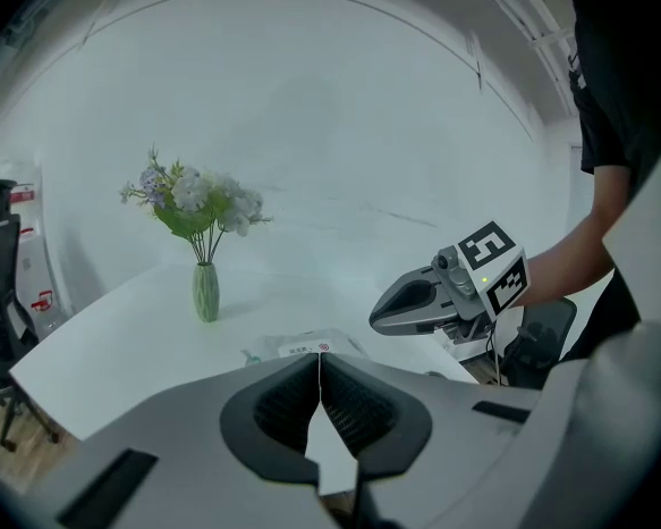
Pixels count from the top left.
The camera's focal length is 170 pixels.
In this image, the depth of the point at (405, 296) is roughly 23 cm.
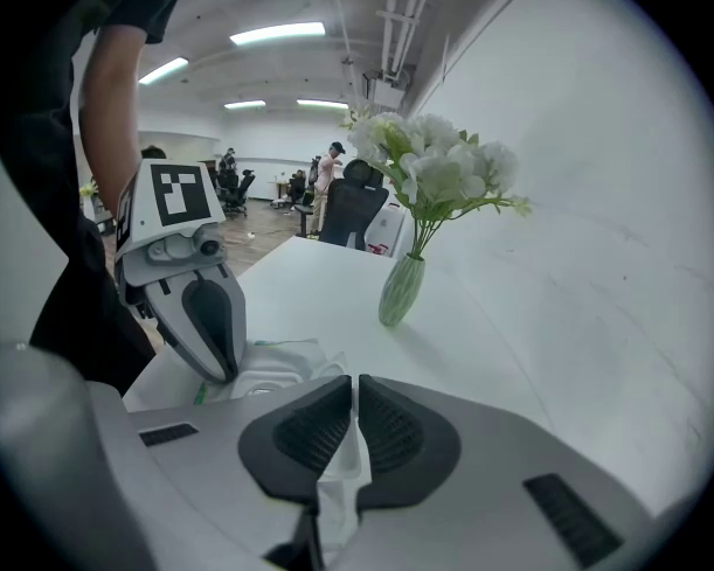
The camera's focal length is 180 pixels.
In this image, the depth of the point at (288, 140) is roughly 420 cm.
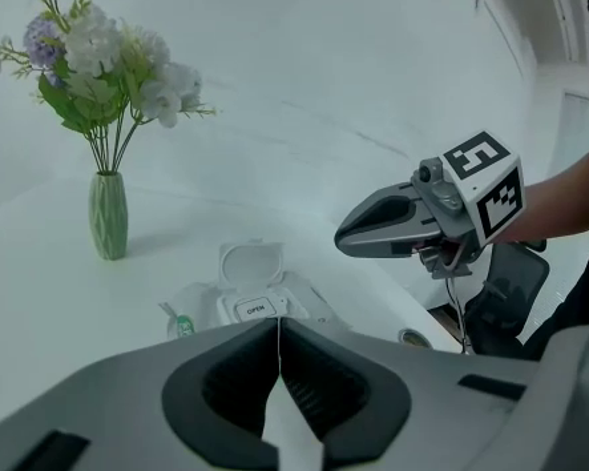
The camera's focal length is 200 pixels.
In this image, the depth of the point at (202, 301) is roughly 20 cm.
